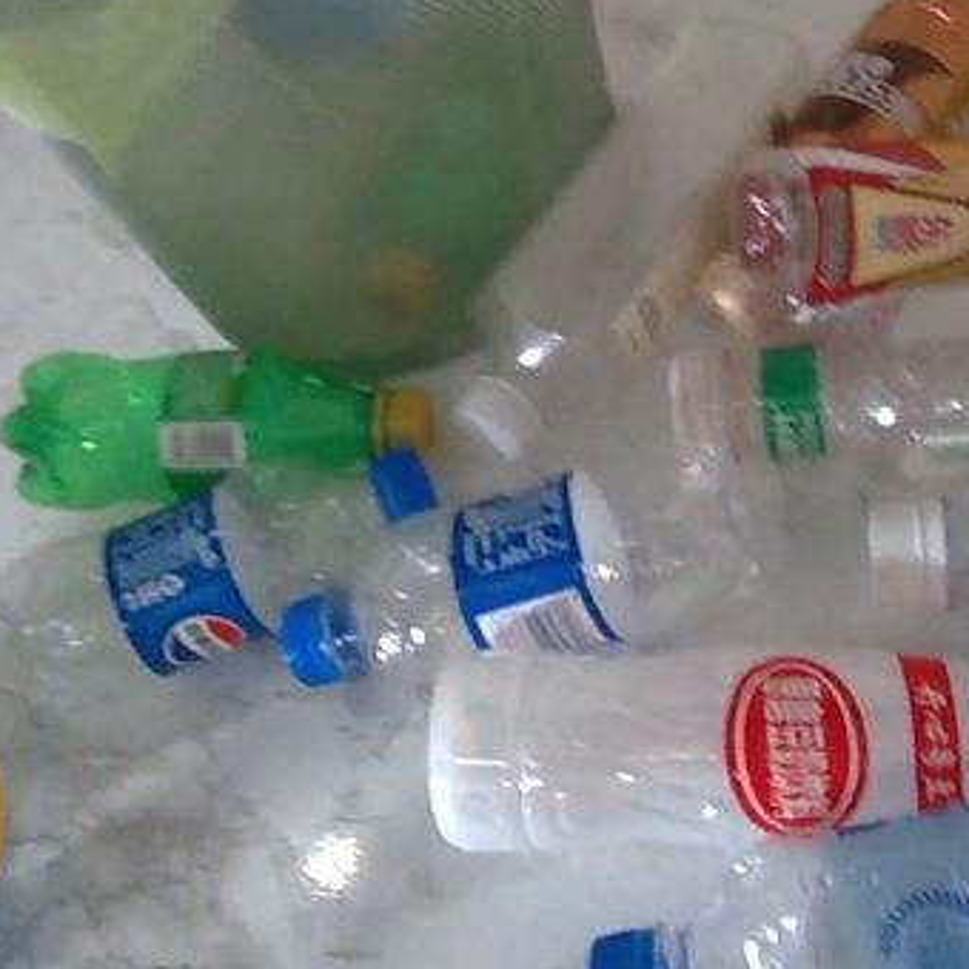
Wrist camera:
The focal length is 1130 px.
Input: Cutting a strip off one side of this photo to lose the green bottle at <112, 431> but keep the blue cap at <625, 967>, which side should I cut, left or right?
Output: left
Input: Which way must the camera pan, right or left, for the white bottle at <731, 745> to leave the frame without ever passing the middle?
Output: left
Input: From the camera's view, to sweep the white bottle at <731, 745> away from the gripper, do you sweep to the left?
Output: no
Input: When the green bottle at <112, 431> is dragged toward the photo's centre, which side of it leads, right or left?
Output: right
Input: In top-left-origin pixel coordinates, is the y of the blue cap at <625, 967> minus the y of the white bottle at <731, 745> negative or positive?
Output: positive
